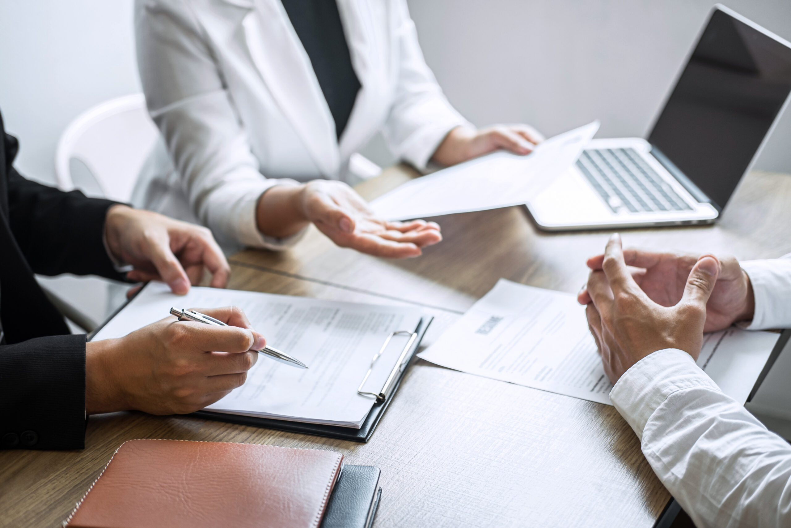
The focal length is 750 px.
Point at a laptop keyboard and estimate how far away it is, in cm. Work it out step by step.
Position in the image: (628, 181)
Endpoints: (580, 157), (691, 210)
Size in the image = sqrt((691 - 580)^2 + (210 - 157)^2) = 123 px
Actual size ≈ 15.9 cm
Depth = focal length * actual size / size in the image = 750 * 15.9 / 123 = 97.0 cm
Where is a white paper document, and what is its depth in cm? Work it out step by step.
Position in the image: (570, 348)
Endpoints: (418, 354), (763, 364)
Size in the image = sqrt((763 - 418)^2 + (364 - 354)^2) = 345 px
Actual size ≈ 30.7 cm
Depth = focal length * actual size / size in the image = 750 * 30.7 / 345 = 66.7 cm
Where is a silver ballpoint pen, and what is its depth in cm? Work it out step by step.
Position in the image: (217, 322)
Endpoints: (171, 308), (306, 367)
Size in the image = sqrt((306 - 171)^2 + (367 - 308)^2) = 147 px
Actual size ≈ 11.6 cm
Depth = focal length * actual size / size in the image = 750 * 11.6 / 147 = 59.2 cm
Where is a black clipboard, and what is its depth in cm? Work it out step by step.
Position in the image: (301, 425)
Endpoints: (88, 340), (389, 404)
Size in the image = sqrt((389 - 88)^2 + (404 - 340)^2) = 308 px
Actual size ≈ 24.2 cm
Depth = focal length * actual size / size in the image = 750 * 24.2 / 308 = 58.9 cm
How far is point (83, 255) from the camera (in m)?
0.862
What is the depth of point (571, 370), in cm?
64.7
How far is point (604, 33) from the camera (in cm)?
135.4
